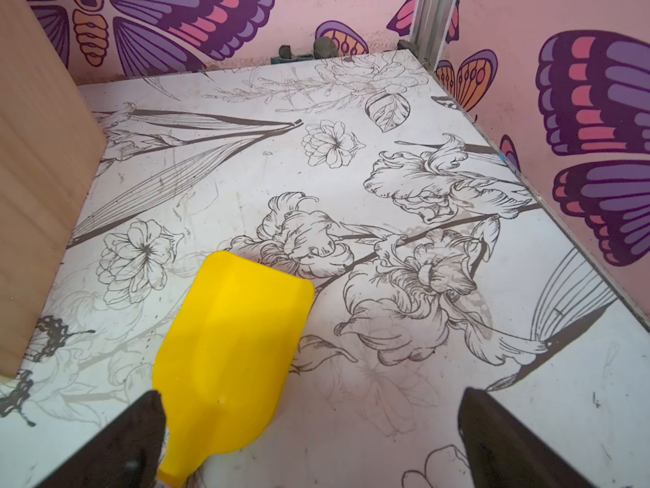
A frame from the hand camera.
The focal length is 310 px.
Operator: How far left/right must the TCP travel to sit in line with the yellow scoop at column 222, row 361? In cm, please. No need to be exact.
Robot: Left 5cm
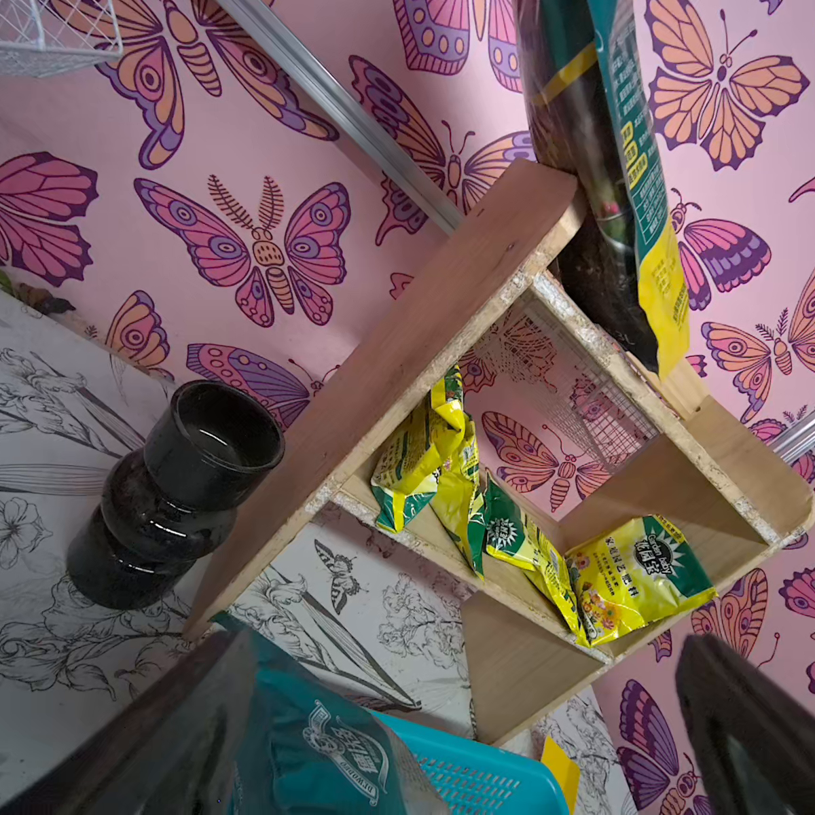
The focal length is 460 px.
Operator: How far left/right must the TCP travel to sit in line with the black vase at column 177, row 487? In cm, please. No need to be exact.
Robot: Left 21cm
